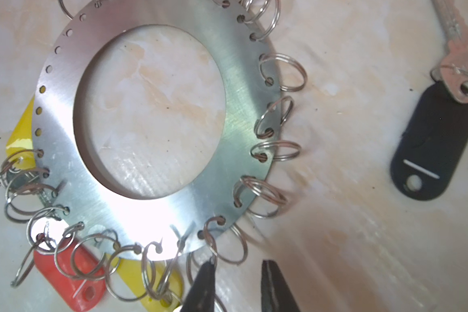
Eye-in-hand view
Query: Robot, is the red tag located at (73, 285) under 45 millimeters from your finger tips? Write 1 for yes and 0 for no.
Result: 0
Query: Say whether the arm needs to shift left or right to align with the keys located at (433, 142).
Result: The keys located at (433, 142)? right.
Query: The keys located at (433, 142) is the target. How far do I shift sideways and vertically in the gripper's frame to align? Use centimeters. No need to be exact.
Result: It's 8 centimeters right and 3 centimeters up in the gripper's frame.
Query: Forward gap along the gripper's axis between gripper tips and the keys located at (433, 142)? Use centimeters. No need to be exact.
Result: Around 3 centimeters to go.
